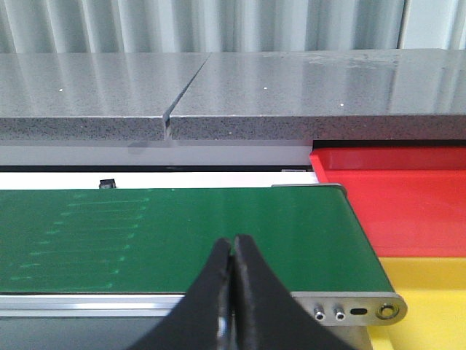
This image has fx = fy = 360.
If we drive the gripper forward 30 centimetres, do the fingertips go past the point where they'd be even with the yellow tray at (431, 284)?
Answer: Yep.
In image coordinates, must the yellow tray at (431, 284) move up or down to reach the red tray at (406, 191)?
Answer: Up.
Looking at this photo, which direction (right or left) should the gripper shift to line up with the red tray at (406, 191)?
Answer: Right.
Tell me: right or left, which way does the yellow tray at (431, 284) have to move to be centred across the width of the photo?
Answer: Left.
compared to the red tray at (406, 191), is the yellow tray at (431, 284) closer to or farther from the camera?
Answer: Closer.
